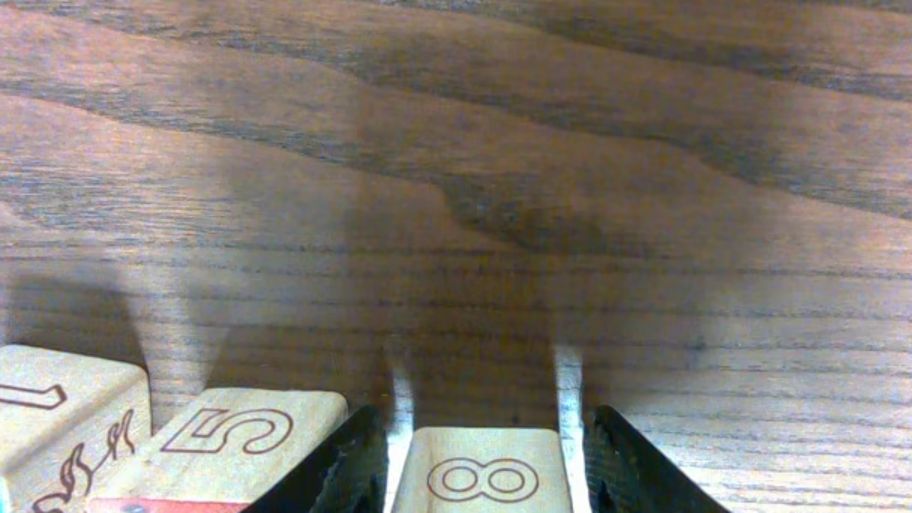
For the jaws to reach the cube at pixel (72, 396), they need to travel 7.1 centimetres left, 1.4 centimetres up and 0.5 centimetres back.
